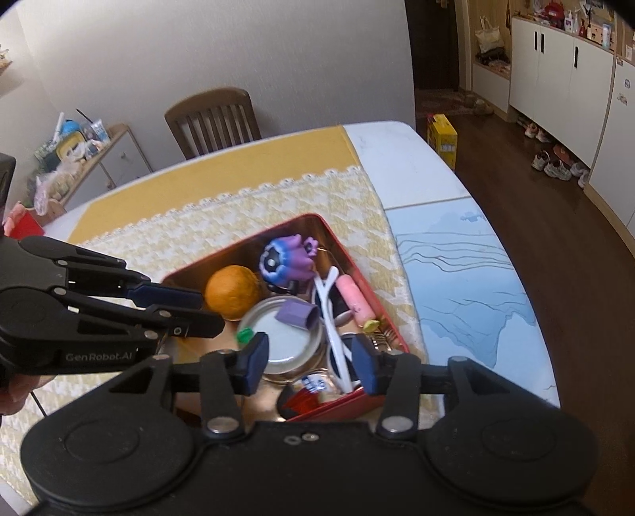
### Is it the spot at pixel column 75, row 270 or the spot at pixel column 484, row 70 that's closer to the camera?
The spot at pixel column 75, row 270.

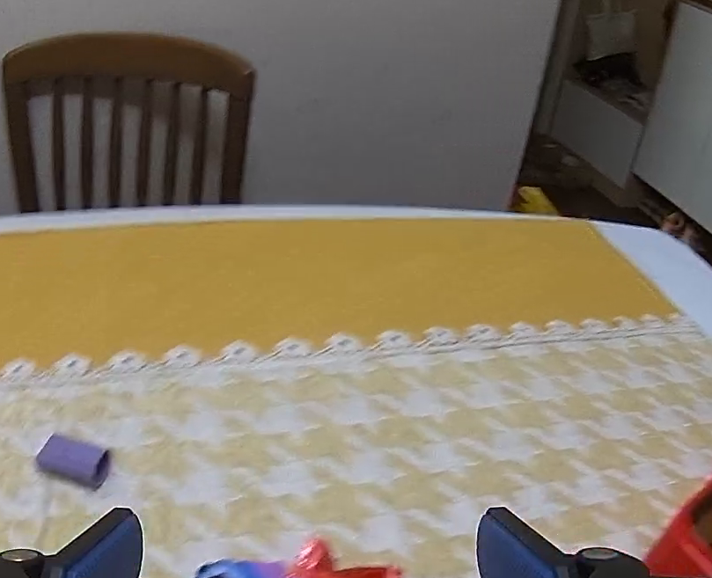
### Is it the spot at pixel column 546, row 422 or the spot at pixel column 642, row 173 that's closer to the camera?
The spot at pixel column 546, row 422.

